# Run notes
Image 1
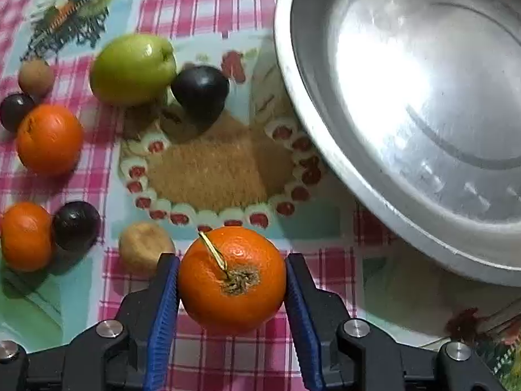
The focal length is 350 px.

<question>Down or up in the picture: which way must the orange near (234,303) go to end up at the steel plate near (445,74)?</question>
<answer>up</answer>
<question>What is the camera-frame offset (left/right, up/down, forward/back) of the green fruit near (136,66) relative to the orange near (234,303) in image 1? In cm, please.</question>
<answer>left 4.6; up 8.8; forward 6.2</answer>
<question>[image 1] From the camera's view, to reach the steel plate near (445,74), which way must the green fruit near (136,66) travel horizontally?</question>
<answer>right</answer>
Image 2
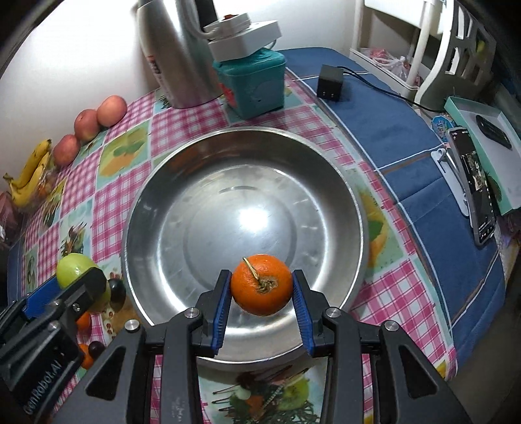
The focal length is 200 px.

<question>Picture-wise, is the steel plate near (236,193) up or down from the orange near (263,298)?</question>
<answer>up</answer>
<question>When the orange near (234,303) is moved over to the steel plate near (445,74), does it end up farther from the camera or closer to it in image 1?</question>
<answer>farther</answer>
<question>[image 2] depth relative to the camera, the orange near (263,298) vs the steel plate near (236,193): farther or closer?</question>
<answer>closer</answer>
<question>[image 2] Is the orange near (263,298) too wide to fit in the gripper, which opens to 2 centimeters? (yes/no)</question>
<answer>yes</answer>
